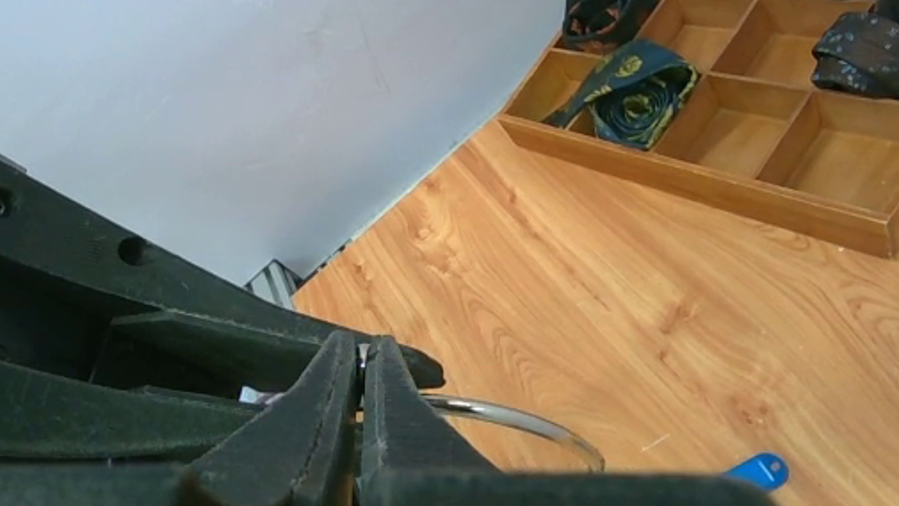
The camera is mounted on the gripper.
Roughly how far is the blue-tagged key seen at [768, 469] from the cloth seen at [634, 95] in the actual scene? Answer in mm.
309 mm
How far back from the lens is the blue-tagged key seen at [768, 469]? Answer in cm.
43.1 cm
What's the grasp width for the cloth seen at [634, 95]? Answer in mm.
87 mm
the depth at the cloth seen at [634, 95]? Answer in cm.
57.8 cm
